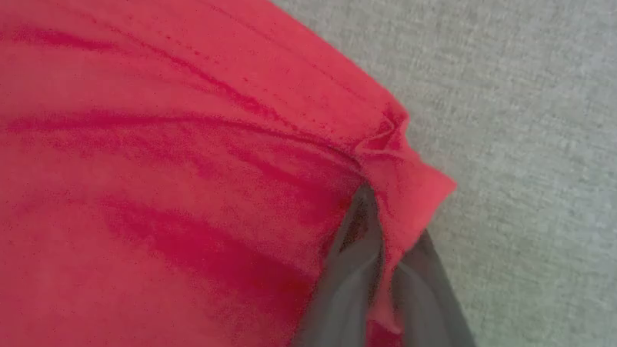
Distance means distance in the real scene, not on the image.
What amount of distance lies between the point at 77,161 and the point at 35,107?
0.020 m

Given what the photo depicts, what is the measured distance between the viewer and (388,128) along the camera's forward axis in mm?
105

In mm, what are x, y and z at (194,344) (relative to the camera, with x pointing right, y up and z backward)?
(-32, -49, -117)

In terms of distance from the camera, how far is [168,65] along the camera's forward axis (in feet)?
0.380

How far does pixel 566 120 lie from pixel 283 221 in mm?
85

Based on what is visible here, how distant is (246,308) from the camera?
11.4 cm

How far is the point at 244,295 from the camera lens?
115 mm

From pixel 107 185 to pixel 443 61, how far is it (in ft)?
0.342

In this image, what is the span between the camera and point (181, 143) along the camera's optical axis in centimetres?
11.7

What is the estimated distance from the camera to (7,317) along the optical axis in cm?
12.5

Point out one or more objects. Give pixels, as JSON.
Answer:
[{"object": "garment", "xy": [406, 183]}]

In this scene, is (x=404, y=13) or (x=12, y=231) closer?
(x=404, y=13)

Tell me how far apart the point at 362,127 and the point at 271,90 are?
0.028 m

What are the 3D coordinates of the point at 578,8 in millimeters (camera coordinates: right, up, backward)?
(78, 48, -96)

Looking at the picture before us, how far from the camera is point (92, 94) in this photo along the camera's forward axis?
0.120 m

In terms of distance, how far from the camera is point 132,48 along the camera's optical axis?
0.117 m

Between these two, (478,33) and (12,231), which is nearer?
(478,33)
